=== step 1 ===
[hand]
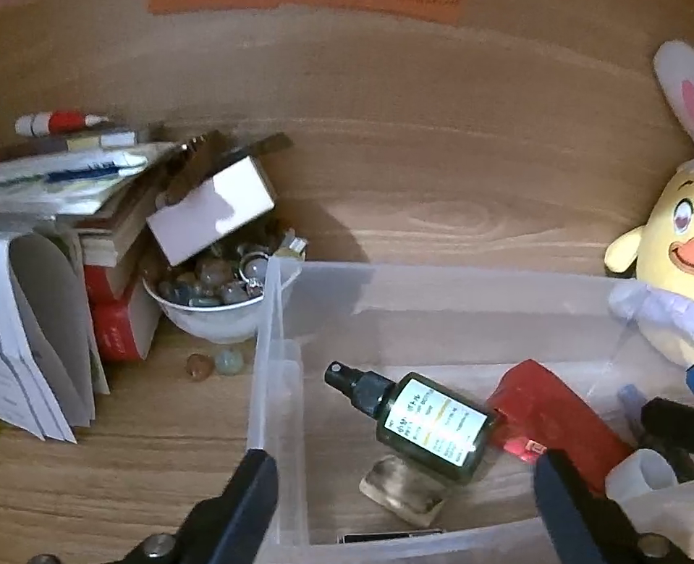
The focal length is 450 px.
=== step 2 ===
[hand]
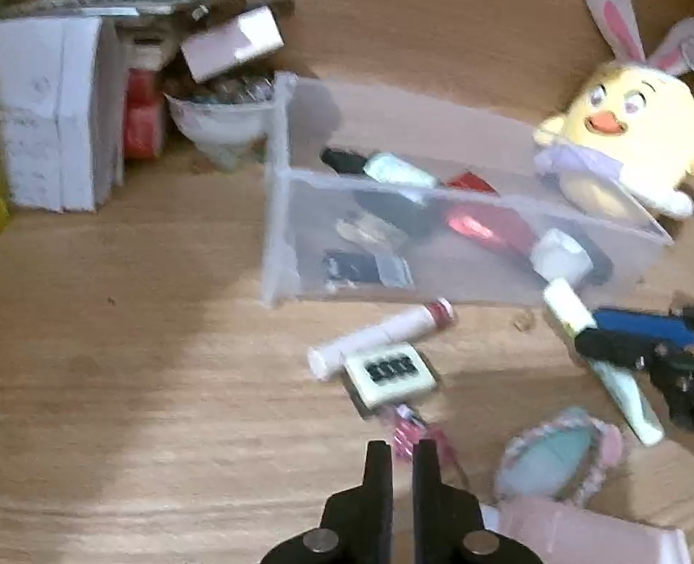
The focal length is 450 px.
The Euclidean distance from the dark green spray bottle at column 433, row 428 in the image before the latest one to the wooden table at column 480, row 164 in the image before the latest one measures 217 millimetres.
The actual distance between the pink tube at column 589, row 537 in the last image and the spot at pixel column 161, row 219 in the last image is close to 297 millimetres.
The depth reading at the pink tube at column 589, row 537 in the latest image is 136 millimetres.
